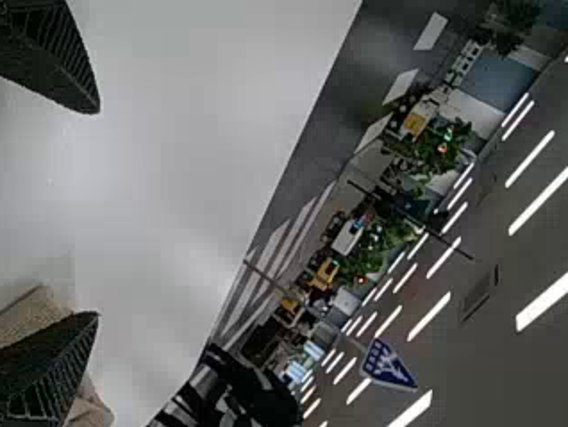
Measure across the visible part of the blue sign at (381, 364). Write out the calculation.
True size: about 43.9 cm
Edges: (368, 351), (407, 390)
Size in the image = sqrt((407 - 368)^2 + (390 - 351)^2) = 55 px
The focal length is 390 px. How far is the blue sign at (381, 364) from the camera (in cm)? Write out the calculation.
Distance from the camera = focal length * true size / size in the image = 390 * 43.9 / 55 = 311.3 cm
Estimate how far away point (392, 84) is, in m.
5.47
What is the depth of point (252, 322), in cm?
715.0
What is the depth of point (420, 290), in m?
7.03
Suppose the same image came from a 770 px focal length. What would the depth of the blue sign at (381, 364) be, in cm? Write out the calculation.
Distance from the camera = focal length * true size / size in the image = 770 * 43.9 / 55 = 614.6 cm
